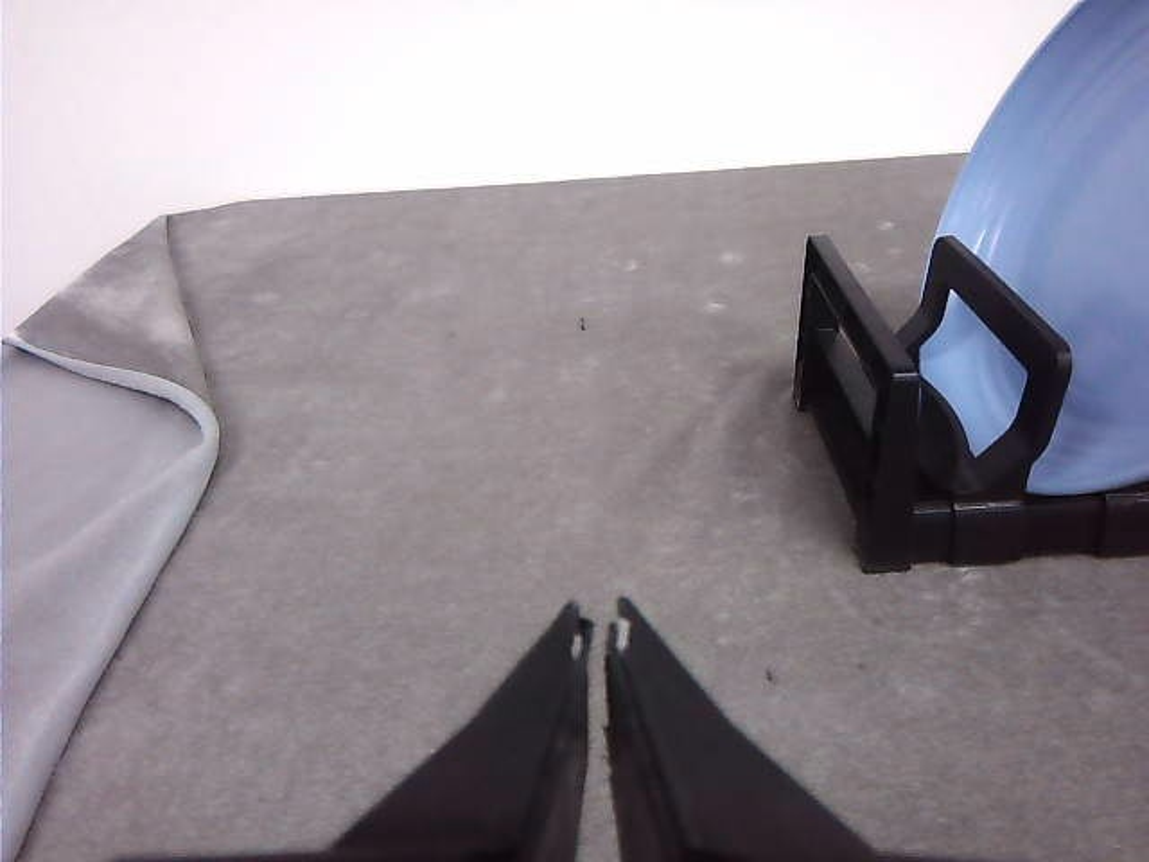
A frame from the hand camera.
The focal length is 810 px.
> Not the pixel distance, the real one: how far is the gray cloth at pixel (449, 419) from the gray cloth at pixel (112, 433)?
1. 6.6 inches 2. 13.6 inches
1
